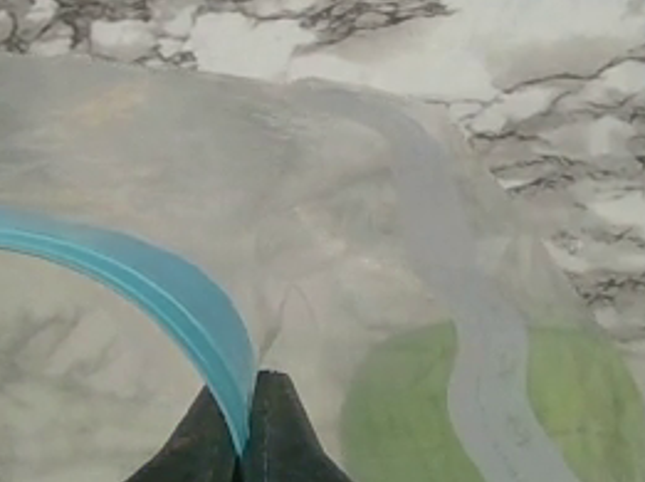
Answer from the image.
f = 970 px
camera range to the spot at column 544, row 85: 15.8 in.
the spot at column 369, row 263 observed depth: 15.6 in.
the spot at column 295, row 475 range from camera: 4.0 in.
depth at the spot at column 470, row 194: 15.6 in.
